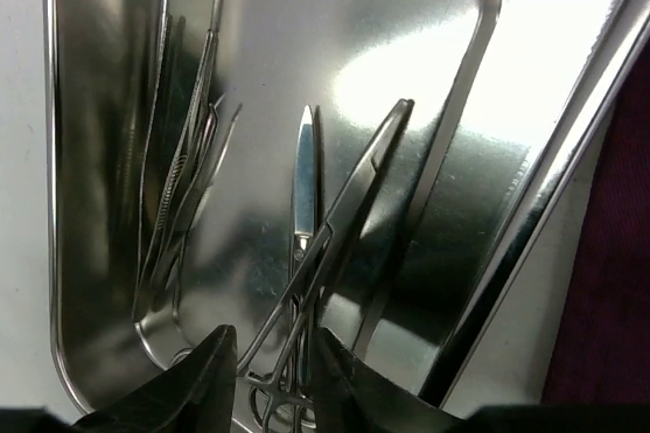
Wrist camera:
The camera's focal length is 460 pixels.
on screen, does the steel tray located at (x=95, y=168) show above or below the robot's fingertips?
above
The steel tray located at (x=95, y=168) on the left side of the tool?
yes
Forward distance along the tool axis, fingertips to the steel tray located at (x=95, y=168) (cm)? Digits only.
7.7
